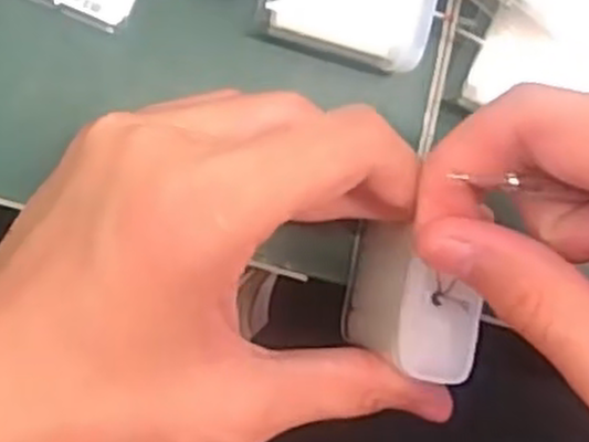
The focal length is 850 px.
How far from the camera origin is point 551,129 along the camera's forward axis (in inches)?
7.56

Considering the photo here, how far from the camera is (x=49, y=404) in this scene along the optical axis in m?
0.208

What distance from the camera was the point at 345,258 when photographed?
279 mm

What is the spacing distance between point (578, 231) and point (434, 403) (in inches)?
2.86

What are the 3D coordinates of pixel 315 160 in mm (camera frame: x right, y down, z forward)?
(4, -14, 200)

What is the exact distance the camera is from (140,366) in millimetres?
205

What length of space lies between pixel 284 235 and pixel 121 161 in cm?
8.4

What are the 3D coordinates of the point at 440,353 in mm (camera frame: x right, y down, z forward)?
(35, 33, 236)

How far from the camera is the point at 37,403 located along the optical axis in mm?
208

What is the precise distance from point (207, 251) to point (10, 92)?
0.096 m

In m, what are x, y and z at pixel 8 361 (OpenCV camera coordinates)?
(-0.072, 0.035, 0.210)

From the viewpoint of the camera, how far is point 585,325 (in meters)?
0.200

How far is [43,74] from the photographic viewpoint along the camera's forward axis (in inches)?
9.86

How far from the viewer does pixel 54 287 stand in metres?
0.206

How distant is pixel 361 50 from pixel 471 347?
0.091m

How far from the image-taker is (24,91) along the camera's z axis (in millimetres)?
249
